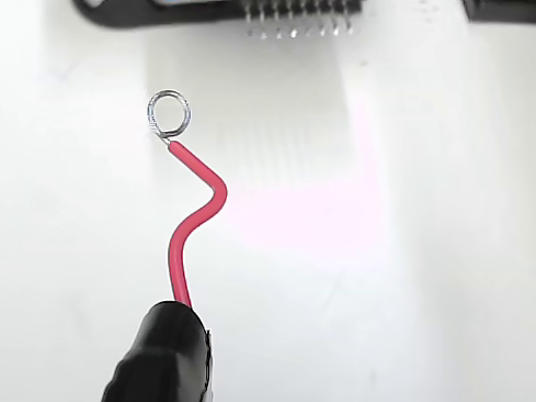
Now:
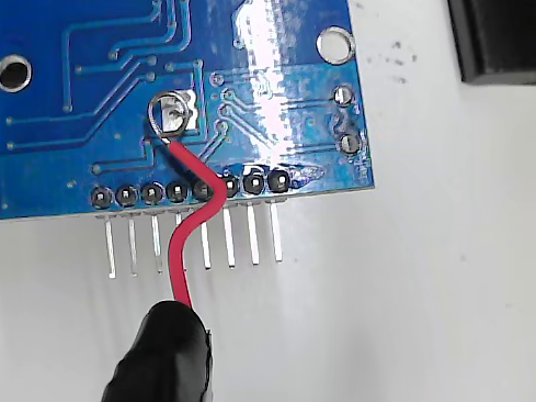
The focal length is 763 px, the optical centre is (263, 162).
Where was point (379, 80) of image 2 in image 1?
[412, 20]
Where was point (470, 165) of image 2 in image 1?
[479, 68]
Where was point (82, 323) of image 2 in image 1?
[213, 159]
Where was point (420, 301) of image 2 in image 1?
[453, 148]
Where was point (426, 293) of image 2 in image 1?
[457, 143]
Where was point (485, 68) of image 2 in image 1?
[480, 3]
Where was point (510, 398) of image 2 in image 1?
[531, 219]
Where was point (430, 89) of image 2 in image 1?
[447, 25]
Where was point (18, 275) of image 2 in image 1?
[167, 131]
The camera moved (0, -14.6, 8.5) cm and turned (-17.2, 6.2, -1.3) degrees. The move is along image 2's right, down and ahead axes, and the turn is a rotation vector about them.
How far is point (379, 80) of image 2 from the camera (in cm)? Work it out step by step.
Match in image 1: (412, 20)
Lens distortion: too large to triangulate
Depth by eye ≈ 24.5 cm
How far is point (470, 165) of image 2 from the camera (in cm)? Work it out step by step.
Match in image 1: (479, 68)
Lens distortion: too large to triangulate
Depth by eye ≈ 24.3 cm
